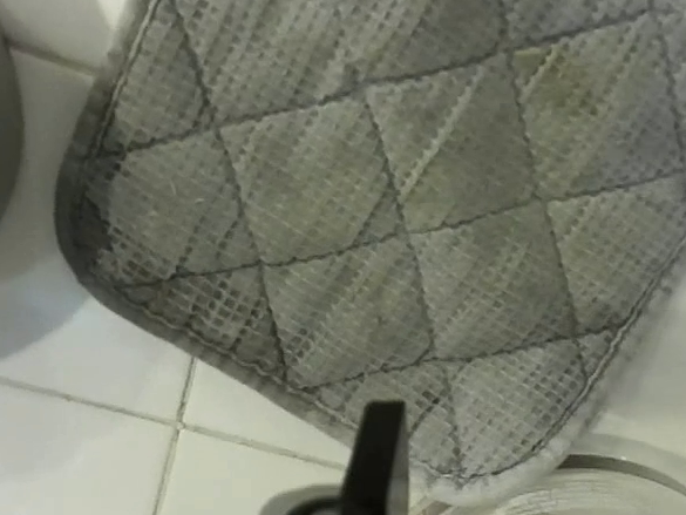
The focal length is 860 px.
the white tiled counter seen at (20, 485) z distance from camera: 33 cm
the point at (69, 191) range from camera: 30 cm
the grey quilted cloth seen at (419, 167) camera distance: 29 cm
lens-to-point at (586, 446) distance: 31 cm
